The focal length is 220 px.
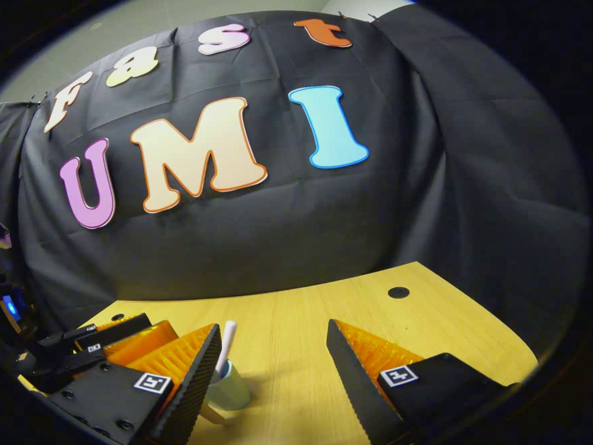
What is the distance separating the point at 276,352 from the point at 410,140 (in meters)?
0.717

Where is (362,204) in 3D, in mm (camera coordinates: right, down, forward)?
(182, -56, 568)

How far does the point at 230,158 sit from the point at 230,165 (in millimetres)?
21

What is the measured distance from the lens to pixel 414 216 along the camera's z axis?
603 millimetres

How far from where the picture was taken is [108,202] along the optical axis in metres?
0.456

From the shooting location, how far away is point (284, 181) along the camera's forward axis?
0.543 metres

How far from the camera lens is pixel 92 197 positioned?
43.2 cm

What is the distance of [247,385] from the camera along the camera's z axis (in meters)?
0.232

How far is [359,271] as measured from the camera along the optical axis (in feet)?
1.970

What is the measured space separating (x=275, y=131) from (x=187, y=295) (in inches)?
23.80

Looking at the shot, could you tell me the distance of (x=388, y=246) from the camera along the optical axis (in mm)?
602

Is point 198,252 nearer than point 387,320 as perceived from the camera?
No

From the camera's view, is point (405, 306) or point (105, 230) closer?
point (405, 306)

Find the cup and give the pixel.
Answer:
(234,391)

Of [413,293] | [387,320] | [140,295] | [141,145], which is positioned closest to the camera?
[387,320]

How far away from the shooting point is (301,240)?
56.8 centimetres

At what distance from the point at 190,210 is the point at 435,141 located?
0.810 m

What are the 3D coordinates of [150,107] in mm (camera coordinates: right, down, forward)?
(-431, -418, 456)
